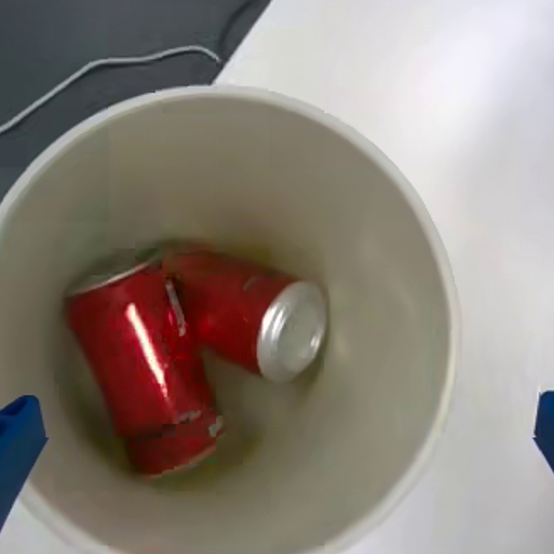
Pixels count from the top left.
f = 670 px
real length of the can at (271, 325): 10.1 cm
the can at (271, 325) span across: 6.2 cm
range to the can at (271, 325): 40.2 cm
